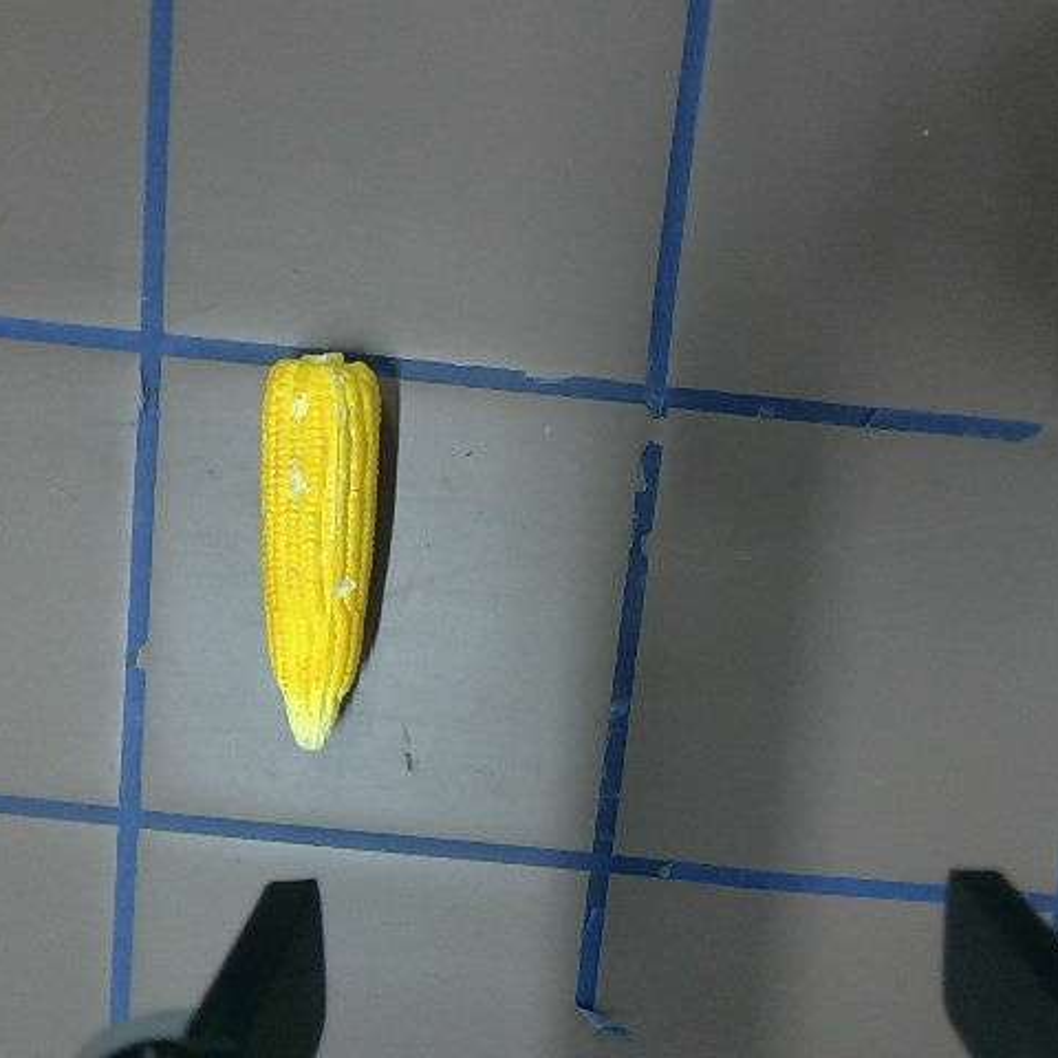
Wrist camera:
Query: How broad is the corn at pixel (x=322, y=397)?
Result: Roughly 48 millimeters
